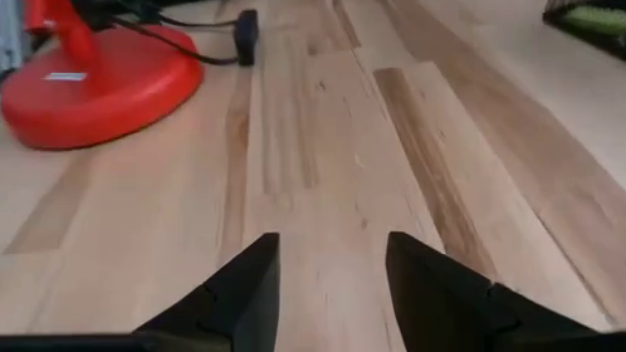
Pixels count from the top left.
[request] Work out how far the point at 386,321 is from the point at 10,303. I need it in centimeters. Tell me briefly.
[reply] The estimated distance from the point at 10,303 to the point at 386,321 is 16 cm.
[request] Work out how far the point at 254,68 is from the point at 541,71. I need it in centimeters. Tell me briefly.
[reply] The estimated distance from the point at 541,71 to the point at 254,68 is 20 cm.
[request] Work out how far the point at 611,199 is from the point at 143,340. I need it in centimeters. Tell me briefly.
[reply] The estimated distance from the point at 143,340 to the point at 611,199 is 21 cm.
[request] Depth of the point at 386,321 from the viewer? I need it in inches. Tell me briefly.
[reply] The point at 386,321 lies at roughly 6 in from the camera.
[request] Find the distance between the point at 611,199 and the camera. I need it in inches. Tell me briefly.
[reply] The range from the camera to the point at 611,199 is 7 in.
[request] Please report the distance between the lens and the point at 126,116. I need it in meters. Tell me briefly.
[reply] The depth of the point at 126,116 is 0.26 m.
